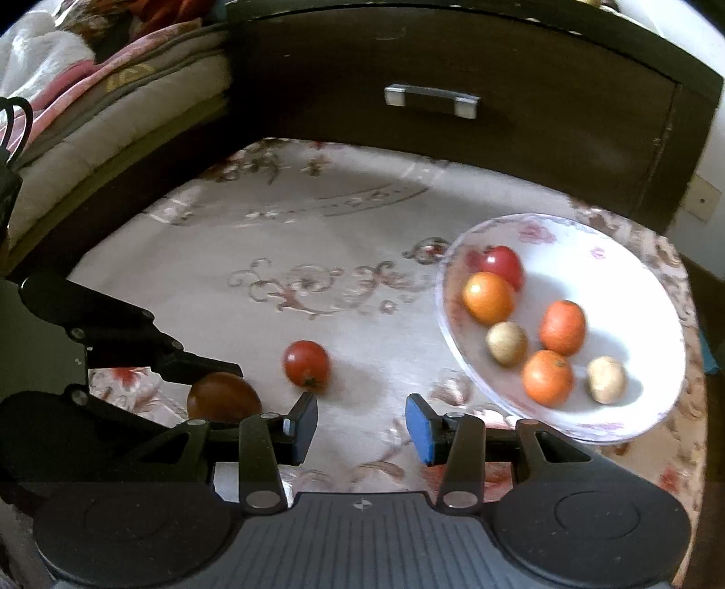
- Check whether the distance from the camera to the spot at [575, 338] is below 12 inches. Reply YES or NO.
- YES
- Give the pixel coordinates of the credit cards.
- No credit cards visible
- From this vantage point, how far off is the metal drawer handle? Give it in inches.
- 9.9 inches
- Camera-to-spot at [524, 120] range? Give it in inches.
- 9.3 inches
